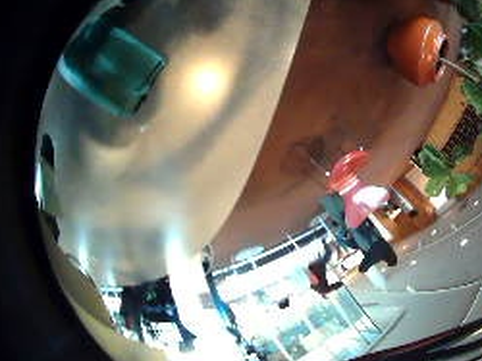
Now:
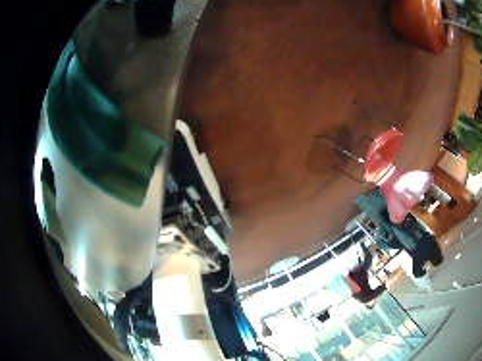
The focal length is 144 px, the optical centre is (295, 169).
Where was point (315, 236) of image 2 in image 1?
[280, 229]
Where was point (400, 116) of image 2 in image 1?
[373, 133]
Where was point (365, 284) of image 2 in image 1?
[323, 277]
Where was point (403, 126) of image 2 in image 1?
[373, 143]
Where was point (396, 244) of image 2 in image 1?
[353, 243]
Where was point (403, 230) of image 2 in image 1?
[360, 233]
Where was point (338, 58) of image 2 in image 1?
[326, 77]
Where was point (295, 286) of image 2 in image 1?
[259, 274]
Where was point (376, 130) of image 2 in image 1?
[349, 142]
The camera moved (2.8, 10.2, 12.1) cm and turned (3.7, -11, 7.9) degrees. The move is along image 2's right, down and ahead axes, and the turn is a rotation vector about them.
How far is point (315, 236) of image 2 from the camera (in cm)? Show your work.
In image 1: (280, 229)
Lens distortion: small
Without the rotation = (280, 229) rotated by (-3.7, 11, -7.9) degrees = (317, 240)
Shift in y = 240 - 236 = 4 px, too small to triangulate
Estimated depth ≈ 221.4 cm
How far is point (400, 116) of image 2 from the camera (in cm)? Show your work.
In image 1: (373, 133)
Lens distortion: too large to triangulate
Estimated depth ≈ 153.5 cm
